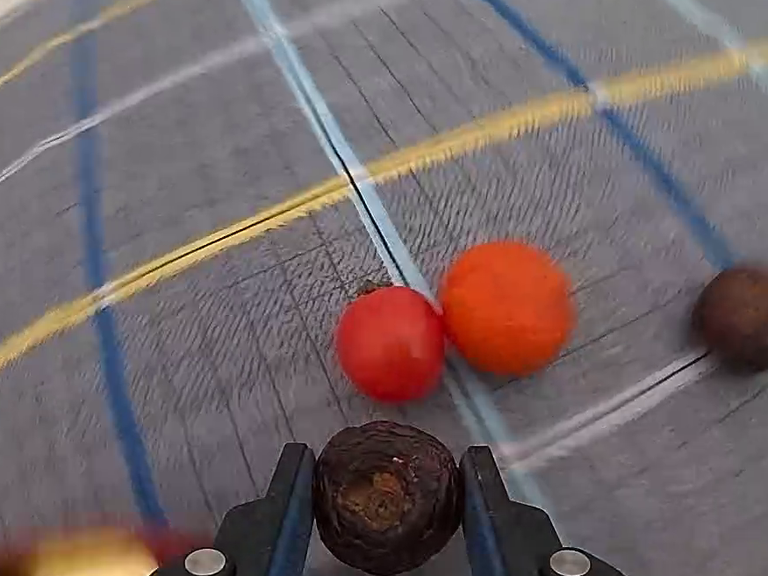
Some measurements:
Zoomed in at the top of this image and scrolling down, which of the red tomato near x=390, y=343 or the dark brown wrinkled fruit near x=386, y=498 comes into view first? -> The red tomato.
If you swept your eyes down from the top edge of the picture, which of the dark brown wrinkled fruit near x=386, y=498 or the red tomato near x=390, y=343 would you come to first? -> The red tomato.
